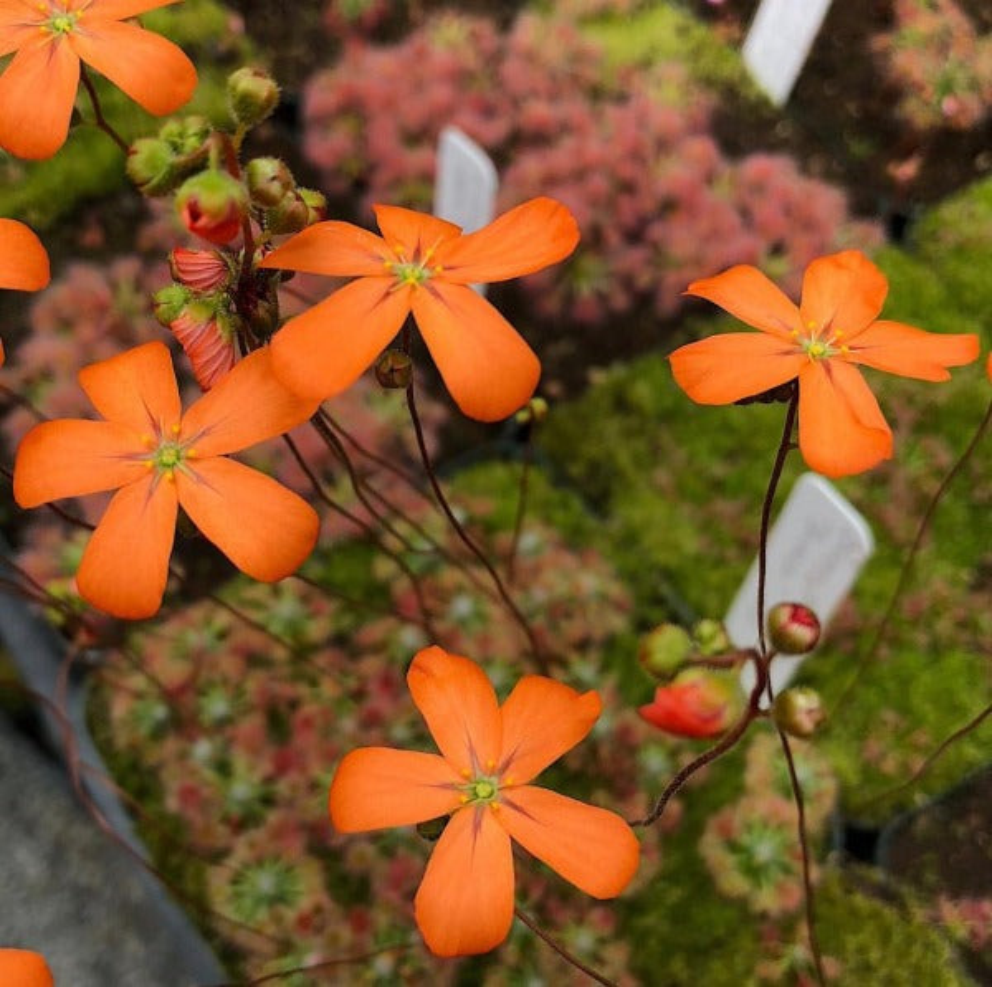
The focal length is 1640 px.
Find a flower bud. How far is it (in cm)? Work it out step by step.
Pixel: (695, 705)
Endpoints: (640, 716), (741, 695)
Size in the image = √((741 − 640)² + (716 − 695)²) = 103 px
Physical size ≈ 1.1 cm
Distance from the camera = focal length × physical size ÷ size in the image = 1640 × 1.1 ÷ 103 = 17.5 cm
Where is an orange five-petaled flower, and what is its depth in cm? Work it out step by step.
Pixel: (424, 291)
Endpoints: (275, 338), (572, 248)
Size in the image = √((572 − 275)² + (338 − 248)²) = 310 px
Physical size ≈ 3.0 cm
Distance from the camera = focal length × physical size ÷ size in the image = 1640 × 3.0 ÷ 310 = 15.9 cm
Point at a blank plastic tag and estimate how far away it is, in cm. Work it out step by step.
Pixel: (802, 567)
Endpoints: (743, 686), (839, 493)
Size in the image = √((839 − 743)² + (686 − 493)²) = 216 px
Physical size ≈ 2.9 cm
Distance from the camera = focal length × physical size ÷ size in the image = 1640 × 2.9 ÷ 216 = 22.0 cm
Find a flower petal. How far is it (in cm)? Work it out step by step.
Pixel: (467, 886)
Endpoints: (455, 954), (481, 809)
Size in the image = √((481 − 455)² + (954 − 809)²) = 147 px
Physical size ≈ 1.4 cm
Distance from the camera = focal length × physical size ÷ size in the image = 1640 × 1.4 ÷ 147 = 15.6 cm
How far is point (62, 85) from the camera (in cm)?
16.3
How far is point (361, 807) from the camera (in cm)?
15.8
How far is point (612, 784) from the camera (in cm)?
25.4
